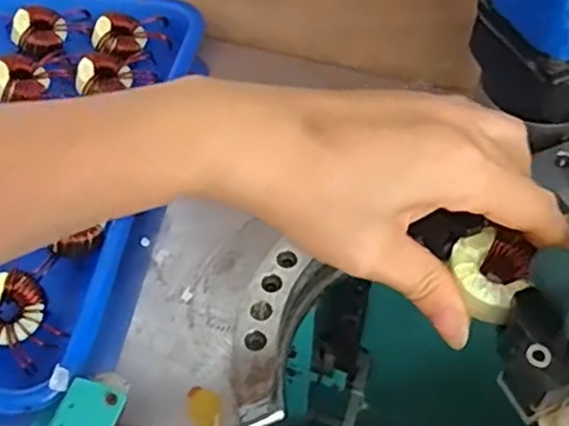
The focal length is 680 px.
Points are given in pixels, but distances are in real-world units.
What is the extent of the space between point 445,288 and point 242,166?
0.099 meters

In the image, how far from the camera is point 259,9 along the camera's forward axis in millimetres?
531

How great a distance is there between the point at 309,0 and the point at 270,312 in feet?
0.872

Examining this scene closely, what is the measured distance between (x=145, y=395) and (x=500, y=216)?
23.0cm

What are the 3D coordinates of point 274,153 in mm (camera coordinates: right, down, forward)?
(-4, -21, 243)

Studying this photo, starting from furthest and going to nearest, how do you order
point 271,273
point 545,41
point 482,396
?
point 482,396
point 271,273
point 545,41

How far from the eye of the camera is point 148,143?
234 mm

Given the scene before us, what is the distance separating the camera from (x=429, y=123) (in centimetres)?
25.0

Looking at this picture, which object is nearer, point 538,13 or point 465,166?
point 465,166

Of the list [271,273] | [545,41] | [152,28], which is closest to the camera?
[545,41]

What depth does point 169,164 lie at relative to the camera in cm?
23.8

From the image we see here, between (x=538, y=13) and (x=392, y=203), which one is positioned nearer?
(x=392, y=203)

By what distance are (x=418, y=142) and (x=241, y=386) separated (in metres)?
0.160

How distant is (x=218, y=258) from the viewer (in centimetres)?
42.5

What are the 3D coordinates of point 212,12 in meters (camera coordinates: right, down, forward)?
(-0.057, -0.160, 0.540)

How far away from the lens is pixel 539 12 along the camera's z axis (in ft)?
0.989

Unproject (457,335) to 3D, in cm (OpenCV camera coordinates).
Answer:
(7.0, 5.0, 27.6)

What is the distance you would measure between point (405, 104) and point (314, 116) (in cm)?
3.7

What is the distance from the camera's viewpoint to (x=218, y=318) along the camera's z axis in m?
0.401

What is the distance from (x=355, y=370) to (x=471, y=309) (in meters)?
0.628

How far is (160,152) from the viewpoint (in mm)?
236

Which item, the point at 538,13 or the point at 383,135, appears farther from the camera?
the point at 538,13

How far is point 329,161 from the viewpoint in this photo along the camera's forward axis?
0.804 feet
